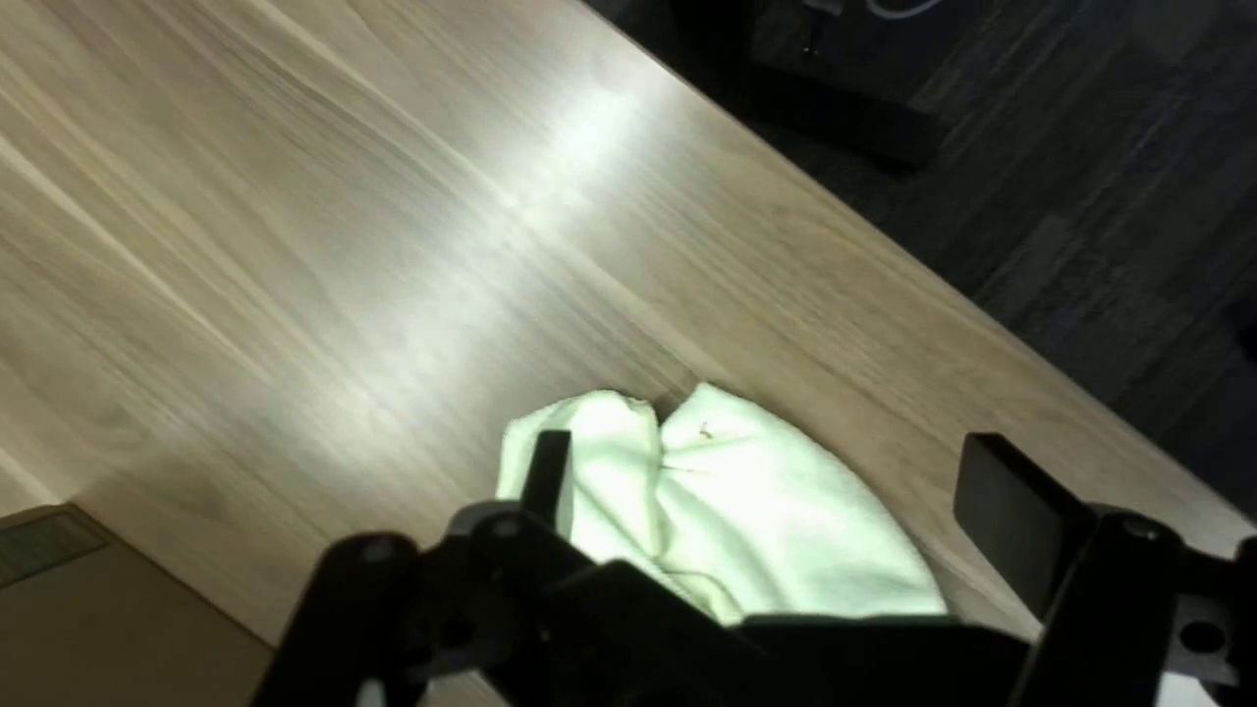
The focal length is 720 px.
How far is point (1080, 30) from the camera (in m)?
0.984
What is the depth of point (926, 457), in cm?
38.1
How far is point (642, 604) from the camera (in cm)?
9.0
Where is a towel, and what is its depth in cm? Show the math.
Pixel: (709, 497)
Endpoints: (534, 413), (941, 613)
Apparent size = sqrt((941 - 534)^2 + (613 - 413)^2) = 453 px
Actual size: about 23.1 cm
Distance = focal length * actual size / apparent size = 720 * 23.1 / 453 = 36.7 cm
